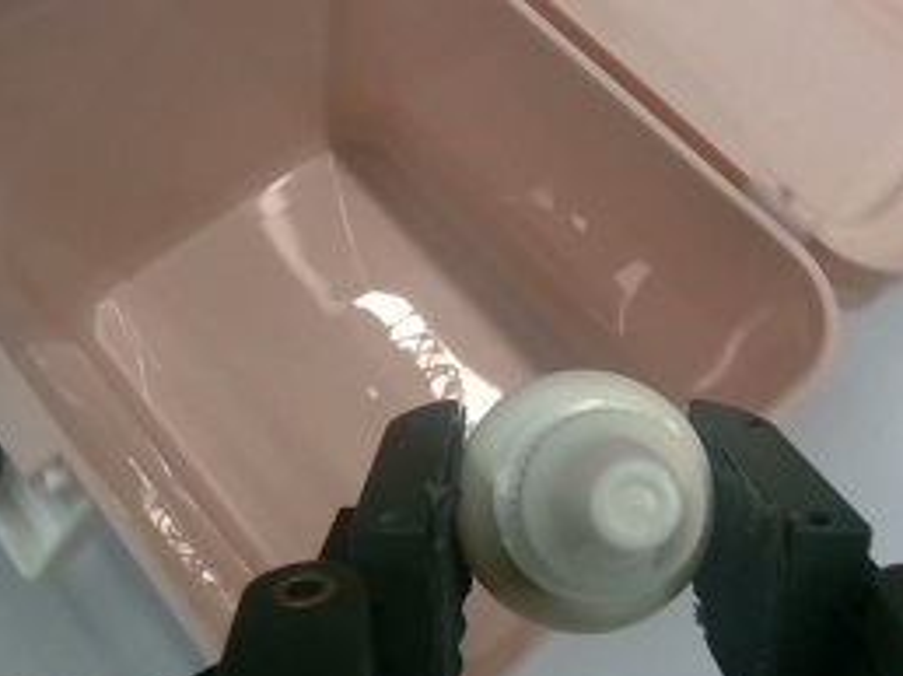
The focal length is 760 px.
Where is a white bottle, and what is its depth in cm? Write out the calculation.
Location: (586, 474)
Edge pixels: (573, 630), (596, 372)
Span in pixels = sqrt((596 - 573)^2 + (630 - 372)^2) = 259 px
True span ≈ 3.0 cm
Depth = focal length * true span / span in pixels = 760 * 3.0 / 259 = 8.8 cm
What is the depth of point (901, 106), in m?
0.245
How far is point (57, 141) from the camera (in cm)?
24.0
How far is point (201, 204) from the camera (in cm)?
30.6
